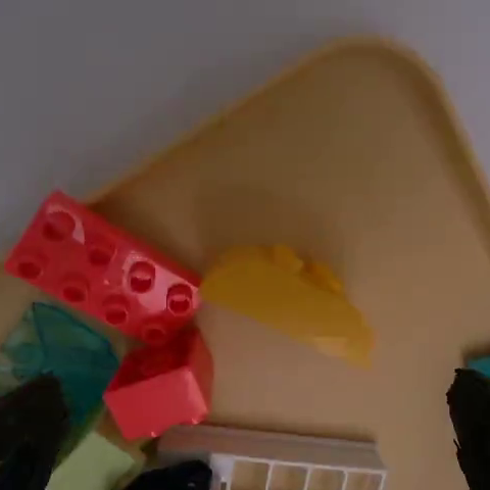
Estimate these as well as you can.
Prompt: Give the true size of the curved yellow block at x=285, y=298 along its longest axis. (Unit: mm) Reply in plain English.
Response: At its longest, the curved yellow block at x=285, y=298 measures roughly 59 millimeters.

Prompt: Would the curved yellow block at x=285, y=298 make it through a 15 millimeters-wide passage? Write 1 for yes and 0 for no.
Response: 0

